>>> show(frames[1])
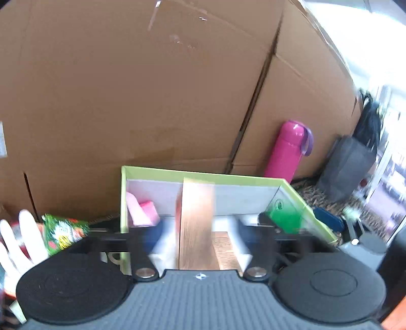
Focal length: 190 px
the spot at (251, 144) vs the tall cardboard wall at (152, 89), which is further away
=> The spot at (251, 144).
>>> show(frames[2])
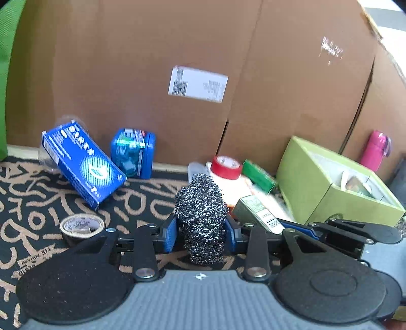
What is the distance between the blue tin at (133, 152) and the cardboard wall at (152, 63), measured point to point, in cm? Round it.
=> 13 centimeters.
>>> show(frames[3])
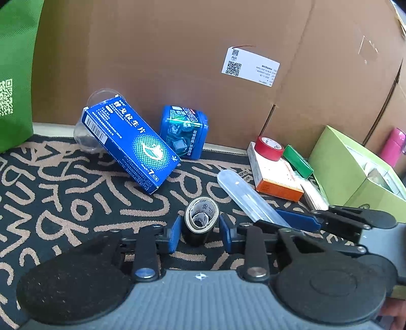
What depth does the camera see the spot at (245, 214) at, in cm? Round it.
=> 20 centimeters.
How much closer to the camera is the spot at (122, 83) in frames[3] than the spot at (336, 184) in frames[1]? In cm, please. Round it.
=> 38 centimeters.
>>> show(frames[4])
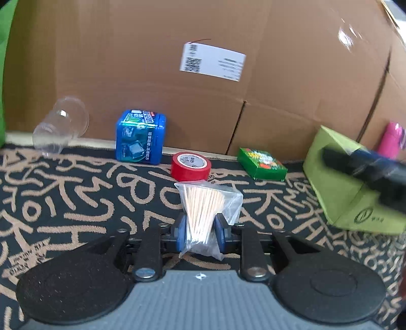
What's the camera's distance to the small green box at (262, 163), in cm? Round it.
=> 27 centimeters.
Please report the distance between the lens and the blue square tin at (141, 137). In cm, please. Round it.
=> 21 centimeters.
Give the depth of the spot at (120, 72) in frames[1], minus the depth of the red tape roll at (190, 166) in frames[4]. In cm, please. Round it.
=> -6 centimeters.
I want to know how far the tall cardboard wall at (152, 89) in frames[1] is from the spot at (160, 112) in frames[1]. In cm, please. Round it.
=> 3 centimeters.
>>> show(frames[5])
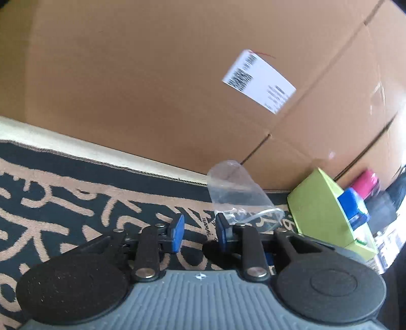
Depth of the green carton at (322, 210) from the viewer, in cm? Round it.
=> 27 centimeters.
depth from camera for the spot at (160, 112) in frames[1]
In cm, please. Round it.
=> 21 centimeters.
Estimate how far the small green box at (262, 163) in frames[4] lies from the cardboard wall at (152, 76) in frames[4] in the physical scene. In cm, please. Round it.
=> 20 centimeters.
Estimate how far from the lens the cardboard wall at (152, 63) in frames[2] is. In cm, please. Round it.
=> 22 centimeters.
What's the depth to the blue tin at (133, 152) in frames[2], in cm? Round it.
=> 23 centimeters.
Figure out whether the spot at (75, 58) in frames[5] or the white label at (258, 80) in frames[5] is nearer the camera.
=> The spot at (75, 58) in frames[5].
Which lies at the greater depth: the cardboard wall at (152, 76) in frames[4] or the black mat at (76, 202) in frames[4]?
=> The cardboard wall.
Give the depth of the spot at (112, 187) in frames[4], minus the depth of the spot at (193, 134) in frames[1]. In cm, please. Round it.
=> -7 centimeters.
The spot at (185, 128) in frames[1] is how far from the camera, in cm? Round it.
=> 25 centimeters.
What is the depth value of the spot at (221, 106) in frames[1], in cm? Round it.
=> 26 centimeters.
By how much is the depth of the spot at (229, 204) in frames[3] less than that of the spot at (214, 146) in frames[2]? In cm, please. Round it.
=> 10 centimeters.
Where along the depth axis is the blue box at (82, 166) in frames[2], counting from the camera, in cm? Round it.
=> 18 centimeters.
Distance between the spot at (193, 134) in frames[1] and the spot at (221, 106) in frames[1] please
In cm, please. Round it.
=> 6 centimeters.
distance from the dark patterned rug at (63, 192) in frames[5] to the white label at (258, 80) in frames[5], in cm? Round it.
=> 22 centimeters.
